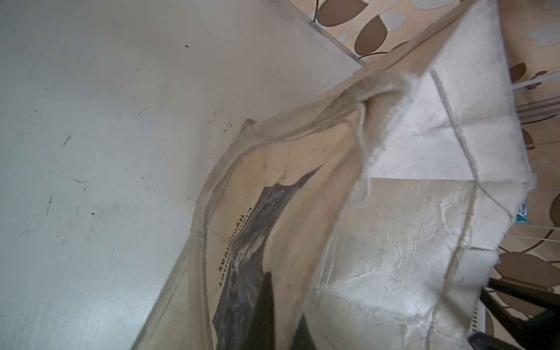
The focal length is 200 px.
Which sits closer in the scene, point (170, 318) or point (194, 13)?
point (170, 318)

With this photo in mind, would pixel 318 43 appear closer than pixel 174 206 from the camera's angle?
No

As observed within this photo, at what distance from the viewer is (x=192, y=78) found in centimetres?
29.6

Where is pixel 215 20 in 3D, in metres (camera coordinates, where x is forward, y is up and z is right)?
(0.320, 0.238, -0.107)

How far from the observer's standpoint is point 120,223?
9.55 inches

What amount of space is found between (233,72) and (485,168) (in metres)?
0.34

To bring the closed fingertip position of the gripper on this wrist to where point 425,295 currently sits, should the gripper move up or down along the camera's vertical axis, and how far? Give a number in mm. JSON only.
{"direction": "down", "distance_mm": 85}

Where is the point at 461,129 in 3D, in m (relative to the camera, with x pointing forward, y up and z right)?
(0.148, 0.032, 0.138)

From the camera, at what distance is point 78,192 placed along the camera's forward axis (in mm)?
225

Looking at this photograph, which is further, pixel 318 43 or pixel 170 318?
pixel 318 43

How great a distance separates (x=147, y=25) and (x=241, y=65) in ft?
0.45

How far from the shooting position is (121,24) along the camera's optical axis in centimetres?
25.7

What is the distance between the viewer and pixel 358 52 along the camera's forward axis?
512 millimetres

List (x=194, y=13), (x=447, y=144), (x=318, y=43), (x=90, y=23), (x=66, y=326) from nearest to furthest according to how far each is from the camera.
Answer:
1. (x=447, y=144)
2. (x=66, y=326)
3. (x=90, y=23)
4. (x=194, y=13)
5. (x=318, y=43)

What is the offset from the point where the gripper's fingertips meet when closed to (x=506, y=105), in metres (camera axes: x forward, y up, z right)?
(0.039, 0.096, 0.156)

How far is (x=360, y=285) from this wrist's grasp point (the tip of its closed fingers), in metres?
0.19

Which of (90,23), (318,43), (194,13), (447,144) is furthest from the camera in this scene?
(318,43)

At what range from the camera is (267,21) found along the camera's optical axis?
14.64 inches

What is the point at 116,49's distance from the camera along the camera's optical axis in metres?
0.25

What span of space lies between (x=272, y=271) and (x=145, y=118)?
0.899 feet

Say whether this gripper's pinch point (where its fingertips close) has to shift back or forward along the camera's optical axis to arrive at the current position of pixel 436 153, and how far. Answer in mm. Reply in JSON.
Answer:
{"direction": "forward", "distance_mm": 81}

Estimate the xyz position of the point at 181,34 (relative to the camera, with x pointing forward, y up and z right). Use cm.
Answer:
(29.2, 19.8, -14.8)

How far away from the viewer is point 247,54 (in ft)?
1.13

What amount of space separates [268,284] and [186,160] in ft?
0.81

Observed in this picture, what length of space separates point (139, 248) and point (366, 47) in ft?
2.02

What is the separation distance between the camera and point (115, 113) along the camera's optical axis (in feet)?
0.81

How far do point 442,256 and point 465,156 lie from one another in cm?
11.8
